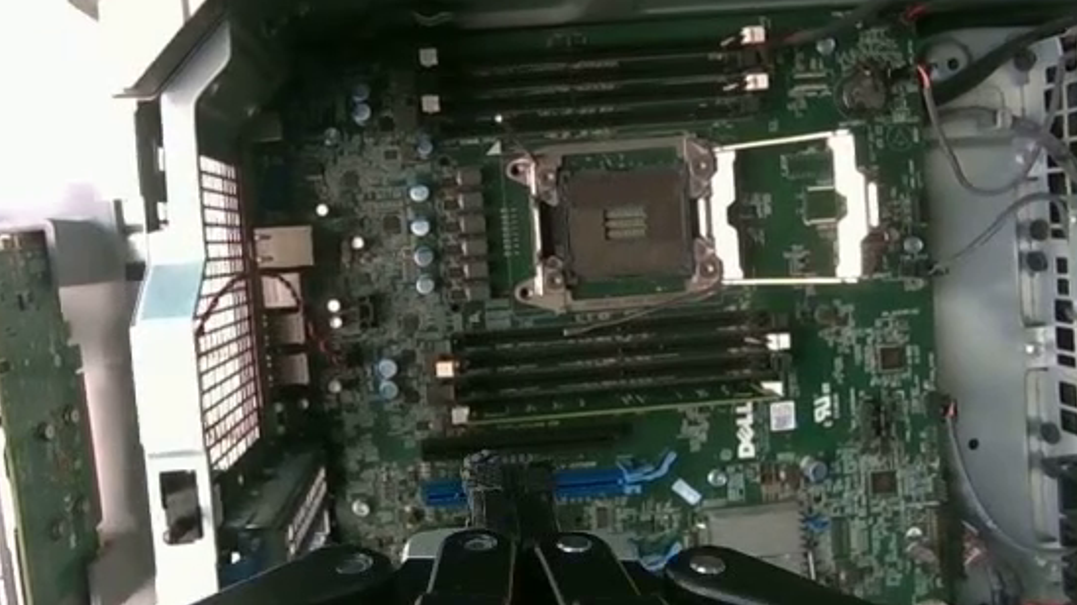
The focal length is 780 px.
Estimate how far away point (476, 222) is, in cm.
34.4
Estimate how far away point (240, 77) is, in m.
0.25
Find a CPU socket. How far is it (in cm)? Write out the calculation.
Position in the image: (616, 220)
Edge pixels: (534, 231), (699, 218)
Size in pixels = √((699 - 534)² + (231 - 218)²) = 166 px
Physical size ≈ 7.5 cm
Distance from the camera = focal length × physical size / size in pixels = 780 × 7.5 / 166 = 35.2 cm
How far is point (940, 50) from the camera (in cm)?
36.7
